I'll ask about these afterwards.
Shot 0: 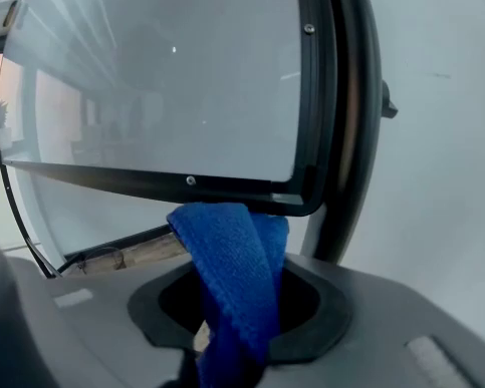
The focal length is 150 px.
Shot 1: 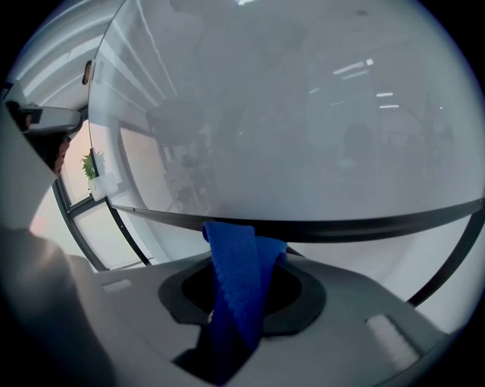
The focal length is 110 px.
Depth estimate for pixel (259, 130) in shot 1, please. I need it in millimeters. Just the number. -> 98
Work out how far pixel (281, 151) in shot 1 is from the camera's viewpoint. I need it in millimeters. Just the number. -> 98
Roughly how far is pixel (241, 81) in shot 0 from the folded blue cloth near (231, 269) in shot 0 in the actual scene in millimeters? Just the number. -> 103
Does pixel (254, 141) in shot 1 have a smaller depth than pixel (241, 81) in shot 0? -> No.
